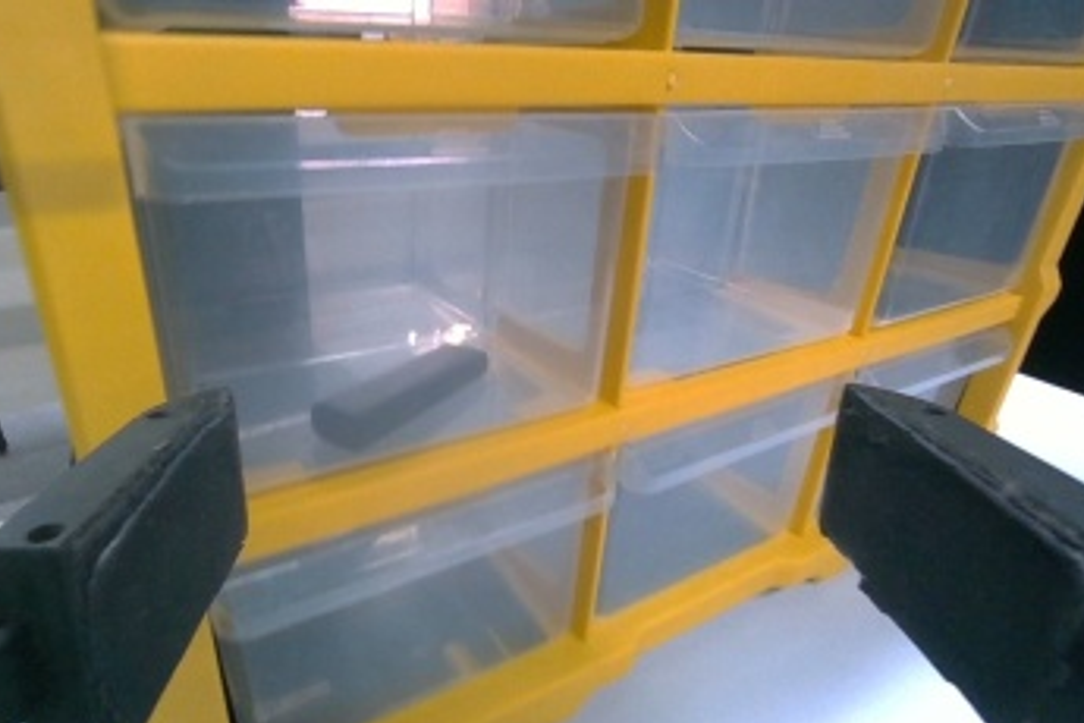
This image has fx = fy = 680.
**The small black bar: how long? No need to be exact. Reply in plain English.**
The estimate for the length of the small black bar is 46 millimeters.

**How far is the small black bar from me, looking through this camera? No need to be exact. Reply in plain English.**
From where the picture was taken, the small black bar is about 164 millimeters away.

